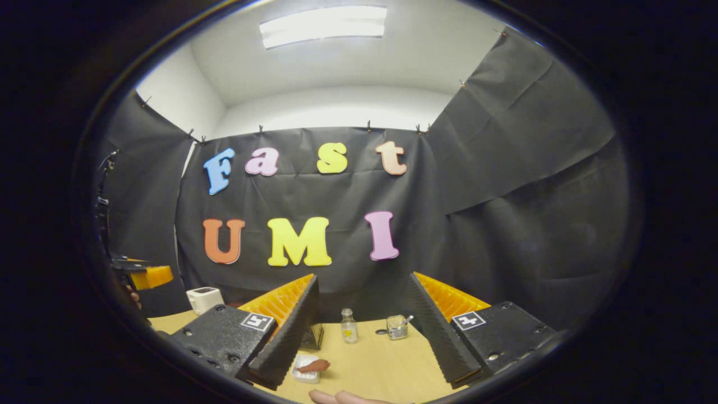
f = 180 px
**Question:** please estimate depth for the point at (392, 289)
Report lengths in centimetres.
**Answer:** 89.9cm or so.

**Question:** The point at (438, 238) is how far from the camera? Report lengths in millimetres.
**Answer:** Depth: 966mm.

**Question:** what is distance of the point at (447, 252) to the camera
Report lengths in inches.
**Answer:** About 36.7in from the camera.

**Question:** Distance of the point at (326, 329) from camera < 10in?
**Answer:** no

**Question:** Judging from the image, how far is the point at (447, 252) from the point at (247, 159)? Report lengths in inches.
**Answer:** Just about 54.1in.

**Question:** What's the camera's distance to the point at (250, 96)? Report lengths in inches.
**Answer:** It's about 62.8in away.

